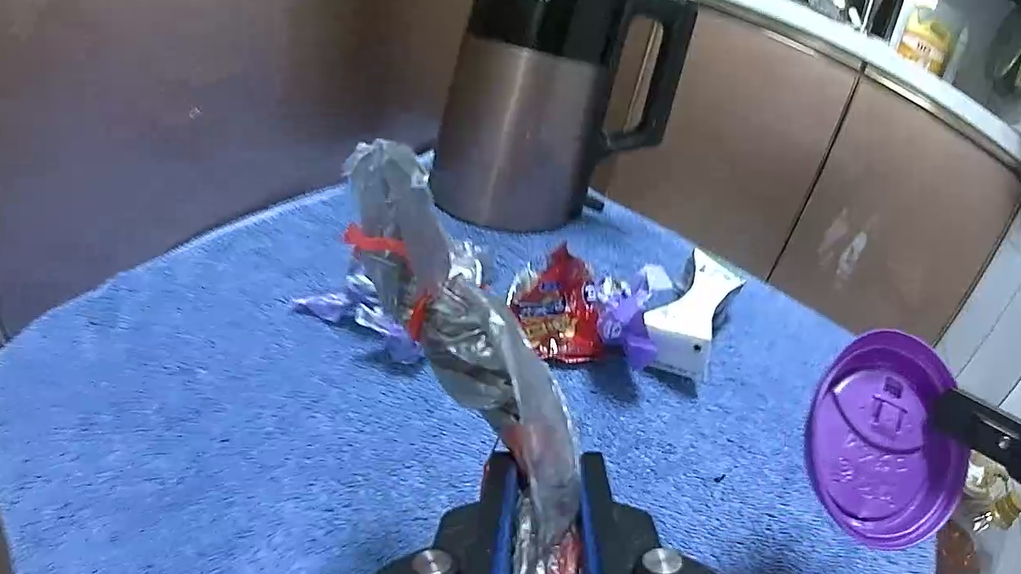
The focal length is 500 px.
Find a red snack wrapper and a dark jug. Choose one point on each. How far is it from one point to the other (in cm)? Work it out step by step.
Red snack wrapper: at (552, 303), depth ≈ 30.6 cm
Dark jug: at (520, 141), depth ≈ 39.5 cm
Gap in the image plane ≈ 14.4 cm
Depth gap = 39.5 − 30.6 = 8.9 cm
Distance = √(gap in the image plane² + depth gap²) = √(14.4² + 8.9²) = 16.9 cm
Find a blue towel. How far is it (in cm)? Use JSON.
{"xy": [186, 446], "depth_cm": 20.4}
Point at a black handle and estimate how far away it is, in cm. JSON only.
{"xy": [678, 16], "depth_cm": 35.1}
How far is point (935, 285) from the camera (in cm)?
86.8
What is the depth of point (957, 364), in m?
0.794
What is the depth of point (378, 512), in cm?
21.4
